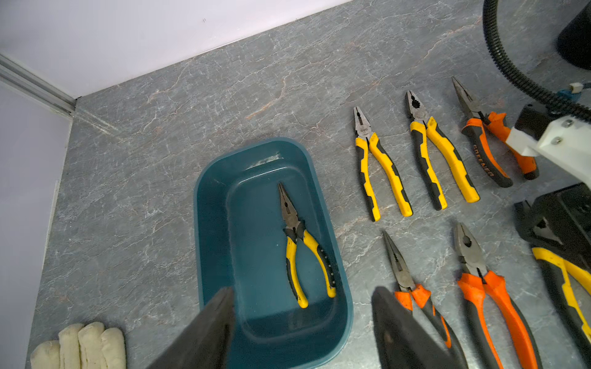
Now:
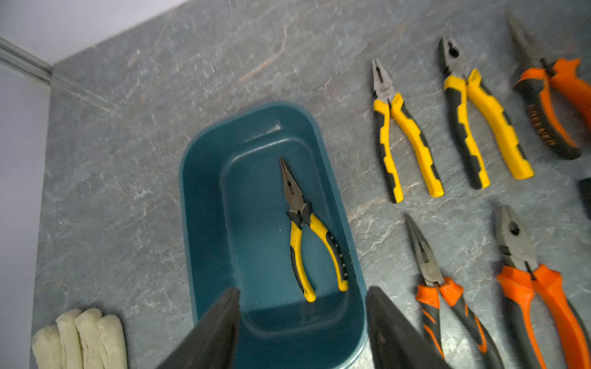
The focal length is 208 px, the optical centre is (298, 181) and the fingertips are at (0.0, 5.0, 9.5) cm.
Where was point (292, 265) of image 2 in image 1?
[287, 275]
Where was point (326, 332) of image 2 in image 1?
[316, 336]
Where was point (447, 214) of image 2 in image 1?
[416, 231]
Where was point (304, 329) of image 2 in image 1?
[297, 334]
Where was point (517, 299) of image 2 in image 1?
[472, 299]
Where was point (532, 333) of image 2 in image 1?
[486, 329]
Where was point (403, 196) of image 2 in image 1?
[380, 215]
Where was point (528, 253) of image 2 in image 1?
[479, 261]
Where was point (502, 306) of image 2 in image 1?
[463, 308]
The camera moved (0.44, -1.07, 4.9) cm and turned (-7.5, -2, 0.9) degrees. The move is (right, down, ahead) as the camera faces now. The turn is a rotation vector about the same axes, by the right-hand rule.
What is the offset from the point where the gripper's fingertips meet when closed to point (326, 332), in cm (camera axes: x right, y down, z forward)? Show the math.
In image 1: (316, 336)
Lens distortion: small
Without the rotation = (316, 336) rotated by (7.5, 2, -0.9) degrees = (324, 297)
Parallax in y = 297 − 332 = -35 px
Pixels from centre = 297 − 181 = 116 px
Depth = (focal length × move down − pixels from centre × move ahead) ÷ parallax = (208 × (-1.07) − 116 × 4.9) ÷ (-35) = (-222.56 − 568.4) ÷ (-35) = -790.96 ÷ (-35) = 22.6 cm
Right of the camera ≈ 3.1 cm
Down from the camera ≈ 15.4 cm
Offset = (right, down, depth) − fingertips = (3.1, 15.4, 22.6) − (0.0, 5.0, 9.5) = (3.1, 10.4, 13.1) cm
Between the fingers? no
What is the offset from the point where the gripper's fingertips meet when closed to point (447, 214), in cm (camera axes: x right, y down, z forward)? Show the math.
In image 1: (416, 231)
Lens distortion: small
Without the rotation = (416, 231) rotated by (7.5, 2, -0.9) degrees = (424, 202)
Parallax in x = 424 − 447 = -23 px
Pixels from centre = 424 − 298 = 126 px
Depth = (focal length × move right − pixels from centre × move ahead) ÷ parallax = (208 × 0.44 − 126 × 4.9) ÷ (-23) = (91.52 − 617.4) ÷ (-23) = -525.88 ÷ (-23) = 22.9 cm
Right of the camera ≈ 16.4 cm
Down from the camera ≈ 3.4 cm
Offset = (right, down, depth) − fingertips = (16.4, 3.4, 22.9) − (0.0, 5.0, 9.5) = (16.4, -1.6, 13.4) cm
Between the fingers? no
